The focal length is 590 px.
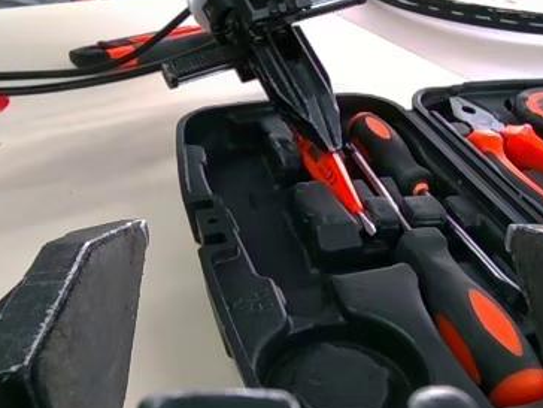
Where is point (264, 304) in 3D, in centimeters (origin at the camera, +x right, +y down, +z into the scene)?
(-0.2, 3.8, 22.6)

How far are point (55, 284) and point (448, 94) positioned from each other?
36.1cm

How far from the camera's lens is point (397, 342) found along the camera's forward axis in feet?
0.695

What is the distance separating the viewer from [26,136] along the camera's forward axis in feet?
1.257

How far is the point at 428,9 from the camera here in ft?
1.817

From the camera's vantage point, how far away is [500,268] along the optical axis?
0.253 metres

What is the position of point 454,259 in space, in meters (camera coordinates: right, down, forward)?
(0.082, 0.025, 0.260)

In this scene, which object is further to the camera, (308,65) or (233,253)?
(308,65)

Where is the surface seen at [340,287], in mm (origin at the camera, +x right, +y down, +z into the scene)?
(28, 33, 234)

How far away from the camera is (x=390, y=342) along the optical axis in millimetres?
214

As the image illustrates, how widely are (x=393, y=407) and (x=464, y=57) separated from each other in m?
0.422

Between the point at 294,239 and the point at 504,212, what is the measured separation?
9.8cm

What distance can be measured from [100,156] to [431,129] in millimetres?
199

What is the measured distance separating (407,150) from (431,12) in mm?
284

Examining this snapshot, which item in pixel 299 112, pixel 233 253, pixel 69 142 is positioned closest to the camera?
pixel 233 253

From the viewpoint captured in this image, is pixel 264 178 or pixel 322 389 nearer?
pixel 322 389

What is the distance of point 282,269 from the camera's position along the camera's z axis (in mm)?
258

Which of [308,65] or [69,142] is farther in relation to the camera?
[69,142]

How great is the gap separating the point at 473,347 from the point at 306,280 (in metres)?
0.076

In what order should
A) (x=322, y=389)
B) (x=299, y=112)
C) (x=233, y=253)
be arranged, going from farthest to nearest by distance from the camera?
(x=299, y=112)
(x=233, y=253)
(x=322, y=389)

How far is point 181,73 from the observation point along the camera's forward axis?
32.3 cm

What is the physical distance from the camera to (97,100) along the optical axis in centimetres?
43.2

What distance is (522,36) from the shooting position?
604mm
